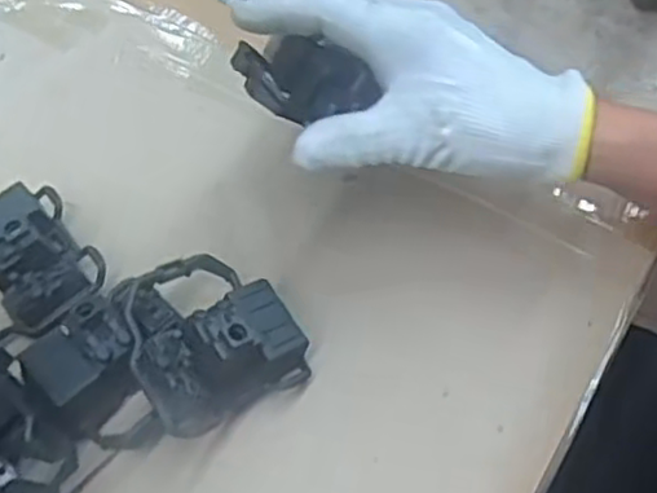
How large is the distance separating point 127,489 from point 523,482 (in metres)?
0.17

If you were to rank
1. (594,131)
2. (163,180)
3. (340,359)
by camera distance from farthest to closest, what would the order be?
1. (163,180)
2. (340,359)
3. (594,131)

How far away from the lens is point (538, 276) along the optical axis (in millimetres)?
404

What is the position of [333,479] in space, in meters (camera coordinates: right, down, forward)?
(0.002, 0.097, 0.363)

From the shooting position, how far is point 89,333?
14.86 inches

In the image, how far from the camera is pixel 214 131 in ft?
1.52

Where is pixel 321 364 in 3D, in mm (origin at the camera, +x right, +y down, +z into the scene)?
(-3, 53, 386)

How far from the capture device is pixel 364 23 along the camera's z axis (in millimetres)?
355

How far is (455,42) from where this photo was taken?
1.145ft

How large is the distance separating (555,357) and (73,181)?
0.876 ft

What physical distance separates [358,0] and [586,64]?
193 millimetres

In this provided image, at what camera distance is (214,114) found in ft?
1.53

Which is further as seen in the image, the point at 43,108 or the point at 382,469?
the point at 43,108

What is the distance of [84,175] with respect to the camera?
0.46m

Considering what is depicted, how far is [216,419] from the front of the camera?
0.36 meters

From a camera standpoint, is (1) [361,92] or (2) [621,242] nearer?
(1) [361,92]

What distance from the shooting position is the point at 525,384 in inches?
14.87

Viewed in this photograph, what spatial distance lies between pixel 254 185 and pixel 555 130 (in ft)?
0.55

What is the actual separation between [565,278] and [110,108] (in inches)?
10.69

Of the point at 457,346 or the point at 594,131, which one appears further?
the point at 457,346

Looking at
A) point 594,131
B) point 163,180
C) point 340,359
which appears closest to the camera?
point 594,131

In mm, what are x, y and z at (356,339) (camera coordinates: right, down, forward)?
(13, 43, 391)

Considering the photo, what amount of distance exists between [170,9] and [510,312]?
287mm
